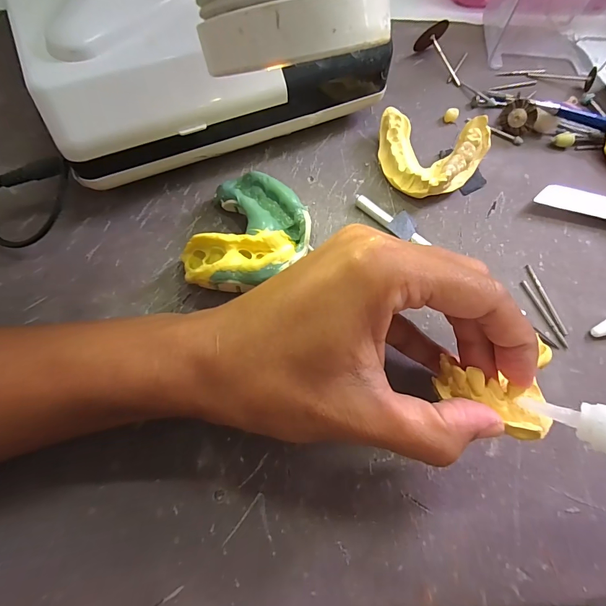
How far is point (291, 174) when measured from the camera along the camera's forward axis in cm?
22.8

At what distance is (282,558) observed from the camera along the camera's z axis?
6.42 inches

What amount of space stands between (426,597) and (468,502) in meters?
0.041

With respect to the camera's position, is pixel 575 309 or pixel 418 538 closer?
pixel 418 538

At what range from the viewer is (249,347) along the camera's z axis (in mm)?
129

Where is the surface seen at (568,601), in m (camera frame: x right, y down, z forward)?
(0.113, 0.125, 0.163)

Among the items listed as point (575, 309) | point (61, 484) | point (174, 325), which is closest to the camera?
point (174, 325)

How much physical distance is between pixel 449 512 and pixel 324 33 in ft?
0.642

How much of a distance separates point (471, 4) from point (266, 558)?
43.8 centimetres

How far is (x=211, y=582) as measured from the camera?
159mm

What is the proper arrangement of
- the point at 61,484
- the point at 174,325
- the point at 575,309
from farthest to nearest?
the point at 575,309 > the point at 61,484 > the point at 174,325

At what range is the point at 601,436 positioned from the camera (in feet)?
0.392

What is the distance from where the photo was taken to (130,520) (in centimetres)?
16.5

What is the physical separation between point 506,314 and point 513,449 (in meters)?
0.094

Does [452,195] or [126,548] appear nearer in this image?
[126,548]

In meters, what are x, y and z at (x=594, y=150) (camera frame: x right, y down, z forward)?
(0.211, -0.111, 0.245)

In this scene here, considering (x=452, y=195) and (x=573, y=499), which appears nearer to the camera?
(x=573, y=499)

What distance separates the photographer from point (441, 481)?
0.176m

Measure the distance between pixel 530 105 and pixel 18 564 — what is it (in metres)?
0.368

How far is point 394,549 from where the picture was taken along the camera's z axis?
0.167 meters

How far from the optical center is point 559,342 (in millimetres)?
199

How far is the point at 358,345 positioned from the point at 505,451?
0.372 ft

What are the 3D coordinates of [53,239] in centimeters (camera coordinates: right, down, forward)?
(-14.1, -3.7, 20.5)
